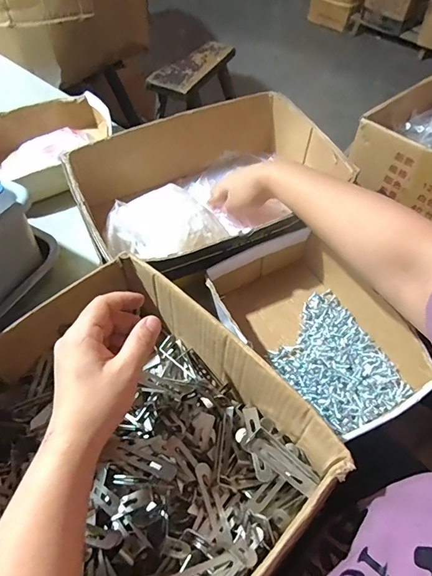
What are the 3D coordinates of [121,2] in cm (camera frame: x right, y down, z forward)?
(-29.0, -87.6, 122.4)

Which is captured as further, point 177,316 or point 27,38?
point 27,38

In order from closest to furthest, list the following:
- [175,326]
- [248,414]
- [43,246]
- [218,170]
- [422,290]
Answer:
[422,290]
[248,414]
[175,326]
[43,246]
[218,170]

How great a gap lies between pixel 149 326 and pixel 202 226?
227 millimetres

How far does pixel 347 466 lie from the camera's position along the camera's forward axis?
306mm

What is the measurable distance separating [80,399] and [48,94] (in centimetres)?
74.8

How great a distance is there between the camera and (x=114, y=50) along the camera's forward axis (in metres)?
1.31

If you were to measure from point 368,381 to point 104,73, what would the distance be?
132.3 cm

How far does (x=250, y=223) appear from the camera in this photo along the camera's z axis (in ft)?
1.88

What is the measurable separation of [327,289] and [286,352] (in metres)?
0.11

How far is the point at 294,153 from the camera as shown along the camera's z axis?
2.069 feet

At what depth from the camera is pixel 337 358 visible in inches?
18.61

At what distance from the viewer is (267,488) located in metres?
0.38

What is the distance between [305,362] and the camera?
471 millimetres

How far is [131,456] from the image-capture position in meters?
0.40

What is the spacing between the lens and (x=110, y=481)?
14.54 inches

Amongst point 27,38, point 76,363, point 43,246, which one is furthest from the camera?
point 27,38

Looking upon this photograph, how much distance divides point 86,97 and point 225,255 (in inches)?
16.78

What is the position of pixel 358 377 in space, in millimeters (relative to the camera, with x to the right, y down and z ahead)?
(165, 104, 461)

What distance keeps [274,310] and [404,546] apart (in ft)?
0.96

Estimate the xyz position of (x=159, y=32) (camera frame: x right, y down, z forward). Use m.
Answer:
(-0.333, -1.514, 2.355)

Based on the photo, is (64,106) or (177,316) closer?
(177,316)
